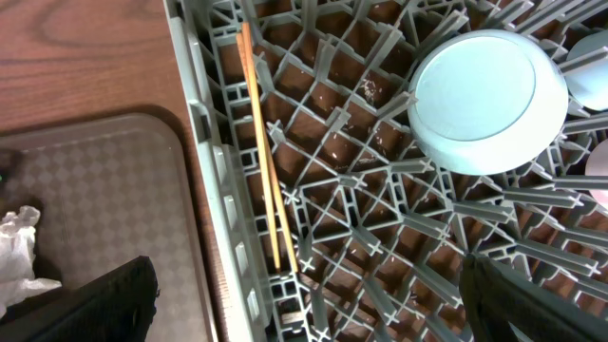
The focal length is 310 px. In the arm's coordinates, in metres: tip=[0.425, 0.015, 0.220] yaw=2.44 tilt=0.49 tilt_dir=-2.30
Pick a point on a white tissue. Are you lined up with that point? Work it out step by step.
White tissue: pixel (22, 286)
Where the gripper would land: (299, 217)
Error right in the image ≈ -0.274 m
Error up in the image ≈ -0.069 m
Image right, in the arm's axes = (cos(yaw), sin(yaw)) = (cos(2.44), sin(2.44)) = (-0.764, 0.645)
Image up, in the arm's axes = (-sin(yaw), cos(yaw)) = (-0.645, -0.764)
Move = error right * image right + error up * image up = -0.274 * (-0.764, 0.645) + (-0.069) * (-0.645, -0.764) = (0.254, -0.124) m
Target = tip + move = (0.425, 0.015) + (0.254, -0.124) = (0.679, -0.109) m
Distance to move = sqrt(0.254^2 + (-0.124)^2) = 0.283 m
Lined up (within 0.02 m)? 0.283 >= 0.02, so no
